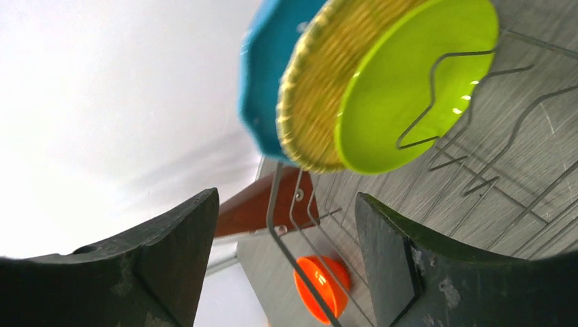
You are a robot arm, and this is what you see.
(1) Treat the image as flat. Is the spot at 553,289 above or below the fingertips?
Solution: Below.
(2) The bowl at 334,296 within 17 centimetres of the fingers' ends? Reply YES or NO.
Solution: NO.
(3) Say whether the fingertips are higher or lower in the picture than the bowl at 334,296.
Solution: Higher.
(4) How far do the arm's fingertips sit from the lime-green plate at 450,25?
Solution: 6.3 inches.
